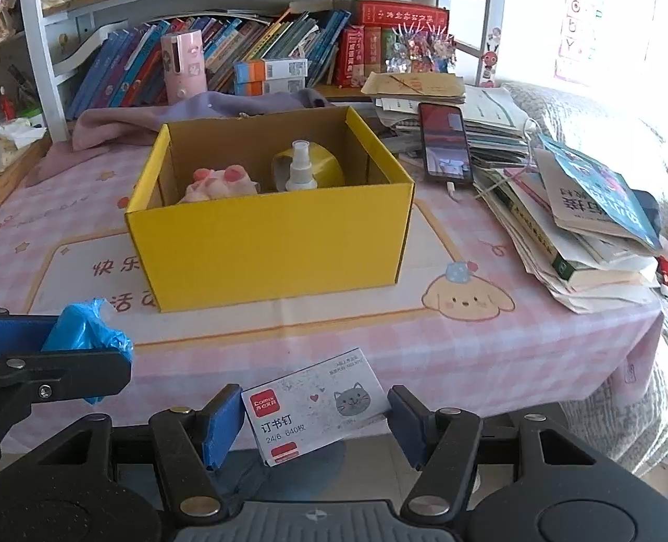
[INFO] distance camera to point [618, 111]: 101.8 centimetres
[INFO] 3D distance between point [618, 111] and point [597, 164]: 89.3 centimetres
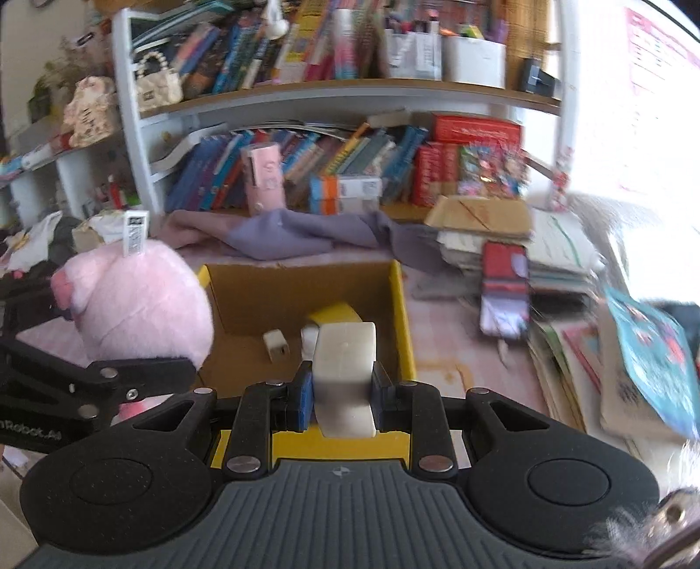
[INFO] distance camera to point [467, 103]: 70.4 centimetres
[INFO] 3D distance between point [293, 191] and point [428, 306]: 42.2 centimetres
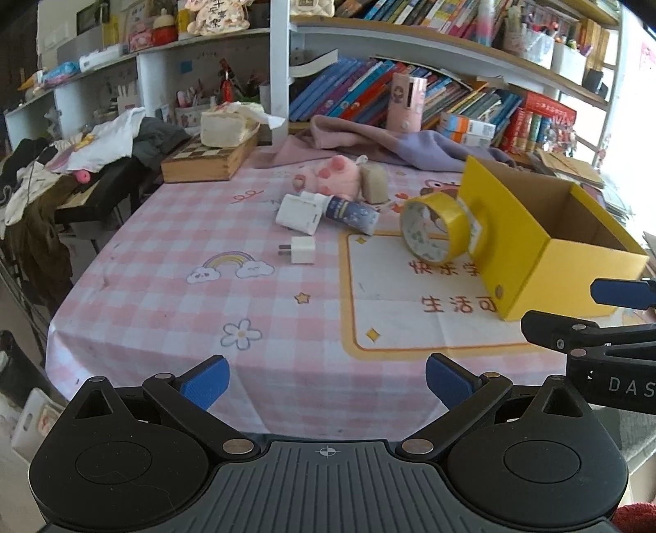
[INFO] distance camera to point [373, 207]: 45.3 centimetres
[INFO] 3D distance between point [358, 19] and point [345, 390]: 73.9 centimetres
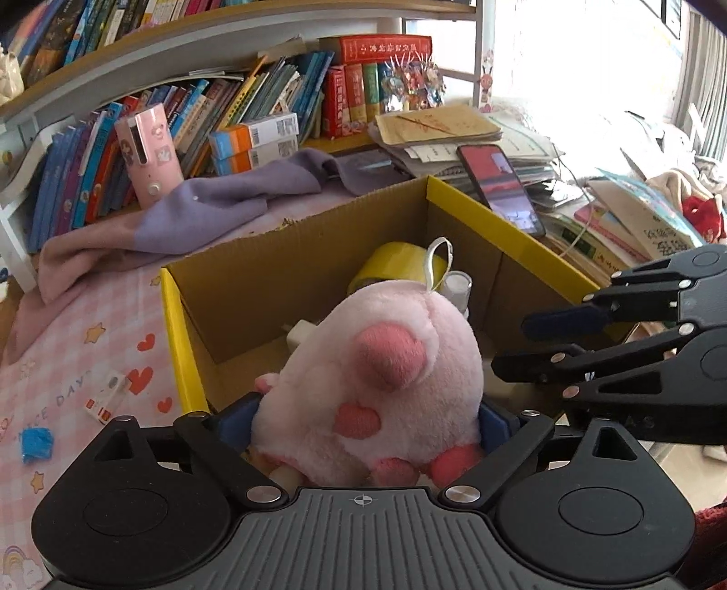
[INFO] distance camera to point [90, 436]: 23.3 centimetres
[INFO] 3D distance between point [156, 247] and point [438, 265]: 36.3 centimetres
